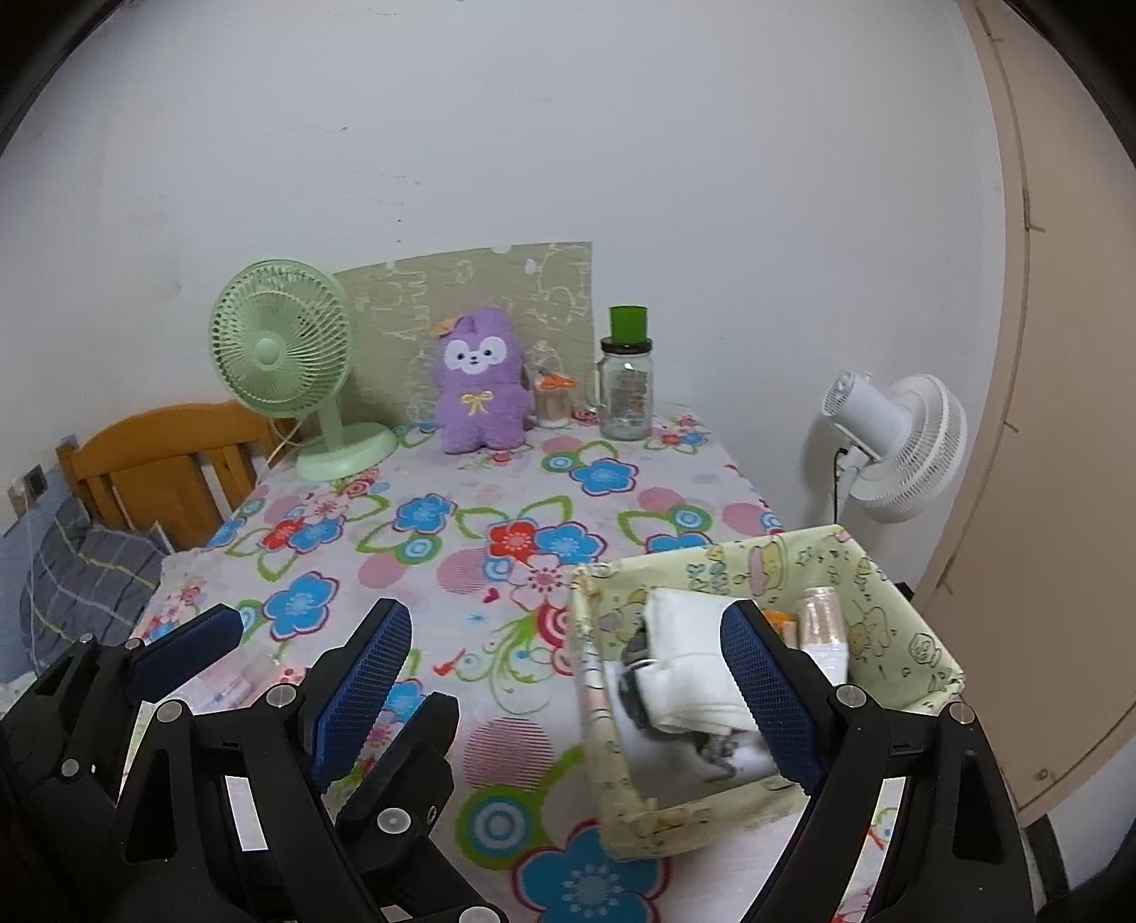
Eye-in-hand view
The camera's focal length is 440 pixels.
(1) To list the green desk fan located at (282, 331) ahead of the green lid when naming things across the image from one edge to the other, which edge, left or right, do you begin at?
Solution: left
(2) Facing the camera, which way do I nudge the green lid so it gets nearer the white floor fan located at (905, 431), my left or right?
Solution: left
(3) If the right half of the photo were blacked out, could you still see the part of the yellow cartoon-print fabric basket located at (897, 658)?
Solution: no
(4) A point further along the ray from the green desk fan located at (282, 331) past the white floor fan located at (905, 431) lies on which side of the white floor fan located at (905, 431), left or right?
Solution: right
